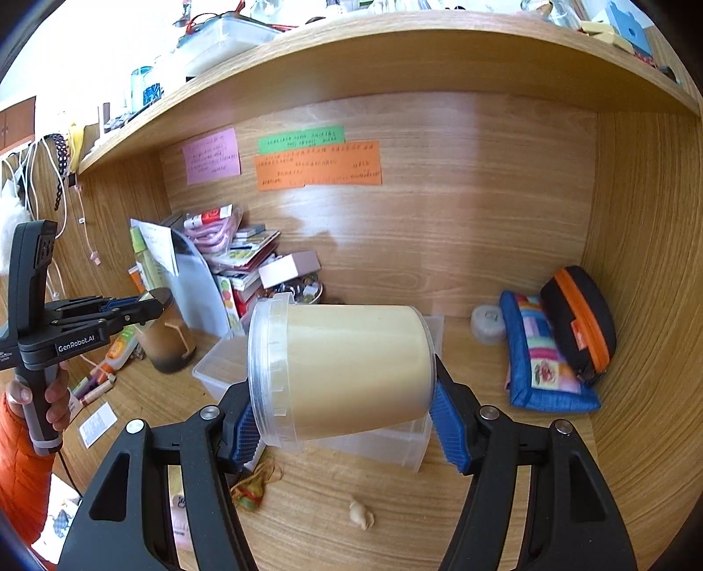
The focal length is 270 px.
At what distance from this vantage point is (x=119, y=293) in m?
0.396

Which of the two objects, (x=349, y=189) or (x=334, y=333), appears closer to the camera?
(x=334, y=333)

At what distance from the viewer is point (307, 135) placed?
0.346 metres

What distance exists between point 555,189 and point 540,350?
8.54 inches

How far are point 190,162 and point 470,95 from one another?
496 millimetres

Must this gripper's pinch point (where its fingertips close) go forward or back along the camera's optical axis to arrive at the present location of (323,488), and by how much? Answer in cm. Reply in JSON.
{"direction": "forward", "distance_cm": 8.5}

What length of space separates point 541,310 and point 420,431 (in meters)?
0.250

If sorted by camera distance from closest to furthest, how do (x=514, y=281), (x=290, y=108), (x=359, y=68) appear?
1. (x=359, y=68)
2. (x=290, y=108)
3. (x=514, y=281)

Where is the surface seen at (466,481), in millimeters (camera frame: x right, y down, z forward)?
(117, 185, 199)

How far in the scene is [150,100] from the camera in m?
0.176

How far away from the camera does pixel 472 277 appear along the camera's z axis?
38.2 cm

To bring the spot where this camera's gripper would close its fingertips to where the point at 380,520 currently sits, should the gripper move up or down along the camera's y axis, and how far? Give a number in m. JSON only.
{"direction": "down", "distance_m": 0.170}

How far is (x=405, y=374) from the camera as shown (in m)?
0.088

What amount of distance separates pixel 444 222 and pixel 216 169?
40.2 centimetres

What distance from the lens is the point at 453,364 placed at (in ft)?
1.110

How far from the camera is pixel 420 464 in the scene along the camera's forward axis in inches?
8.16

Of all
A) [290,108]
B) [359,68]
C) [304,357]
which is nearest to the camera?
[304,357]

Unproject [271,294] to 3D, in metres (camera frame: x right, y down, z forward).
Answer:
(-0.120, 0.003, 0.420)

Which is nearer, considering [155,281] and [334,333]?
[334,333]

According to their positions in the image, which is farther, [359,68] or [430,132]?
[430,132]

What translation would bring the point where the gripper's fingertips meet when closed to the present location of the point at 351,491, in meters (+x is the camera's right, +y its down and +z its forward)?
(0.003, 0.154, 0.080)

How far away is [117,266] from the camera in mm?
387

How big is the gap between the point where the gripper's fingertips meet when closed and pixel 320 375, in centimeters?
4.8

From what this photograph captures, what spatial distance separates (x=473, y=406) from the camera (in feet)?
0.251

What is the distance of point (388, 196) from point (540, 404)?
327 mm

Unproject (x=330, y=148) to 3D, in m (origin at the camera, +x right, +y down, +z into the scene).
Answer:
(-0.024, -0.204, 0.348)

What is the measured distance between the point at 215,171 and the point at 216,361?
1.122 feet
